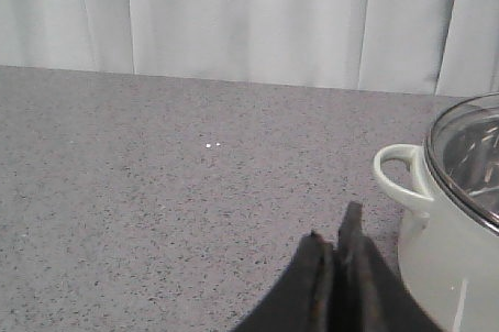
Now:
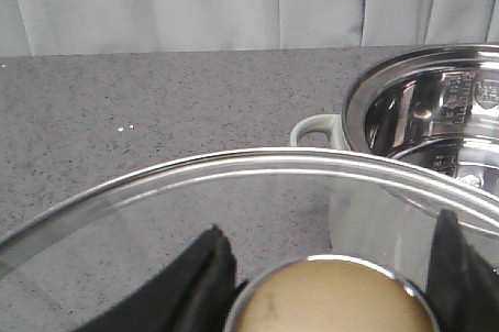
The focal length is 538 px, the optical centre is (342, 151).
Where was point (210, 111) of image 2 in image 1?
[289, 139]
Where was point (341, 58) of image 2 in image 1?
[415, 104]
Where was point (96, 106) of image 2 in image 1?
[187, 123]
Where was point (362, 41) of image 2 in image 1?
[436, 90]
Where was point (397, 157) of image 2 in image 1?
[472, 195]
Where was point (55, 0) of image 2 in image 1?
[164, 26]
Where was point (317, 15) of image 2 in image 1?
[396, 62]
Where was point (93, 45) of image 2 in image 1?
[190, 70]
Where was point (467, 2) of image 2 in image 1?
out of view
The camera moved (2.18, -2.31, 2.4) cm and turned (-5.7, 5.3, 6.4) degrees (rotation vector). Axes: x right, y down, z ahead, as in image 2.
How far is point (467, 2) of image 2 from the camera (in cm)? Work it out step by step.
In image 1: out of view, so can't triangulate
Estimated depth ≈ 75.9 cm
